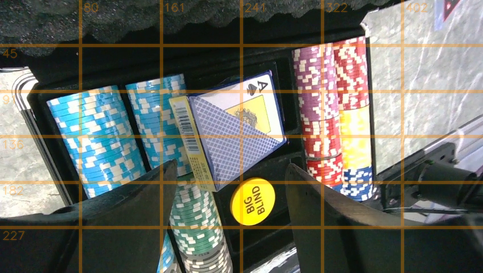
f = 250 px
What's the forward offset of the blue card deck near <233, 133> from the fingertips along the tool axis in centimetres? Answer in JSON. {"estimate_cm": 3.0}
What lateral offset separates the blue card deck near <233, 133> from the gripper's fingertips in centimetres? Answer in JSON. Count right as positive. {"right_cm": 0.1}
